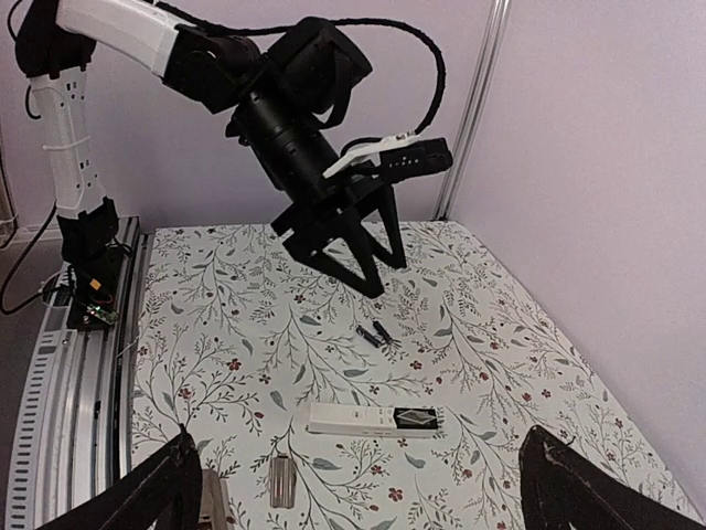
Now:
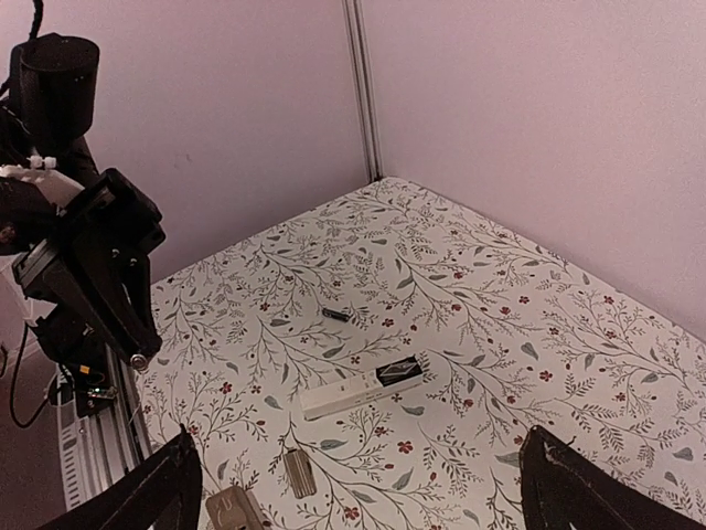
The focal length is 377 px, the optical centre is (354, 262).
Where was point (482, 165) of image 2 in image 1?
[552, 250]
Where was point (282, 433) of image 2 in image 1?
[278, 434]
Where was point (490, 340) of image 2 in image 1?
[505, 420]
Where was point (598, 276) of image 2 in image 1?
[616, 397]
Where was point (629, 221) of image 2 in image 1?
[667, 359]
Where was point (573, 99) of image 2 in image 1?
[665, 228]
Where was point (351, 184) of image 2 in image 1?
[417, 214]
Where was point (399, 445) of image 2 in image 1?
[390, 491]
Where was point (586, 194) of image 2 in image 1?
[638, 319]
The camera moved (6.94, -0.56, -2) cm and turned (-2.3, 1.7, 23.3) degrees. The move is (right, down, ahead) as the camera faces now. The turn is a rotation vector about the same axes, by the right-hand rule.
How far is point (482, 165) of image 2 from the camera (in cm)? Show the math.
In image 1: (552, 250)
Lens distortion: too large to triangulate
Depth by eye ≈ 68.1 cm
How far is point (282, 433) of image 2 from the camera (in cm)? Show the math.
In image 1: (278, 434)
Lens distortion: too large to triangulate
Depth by eye ≈ 41.8 cm
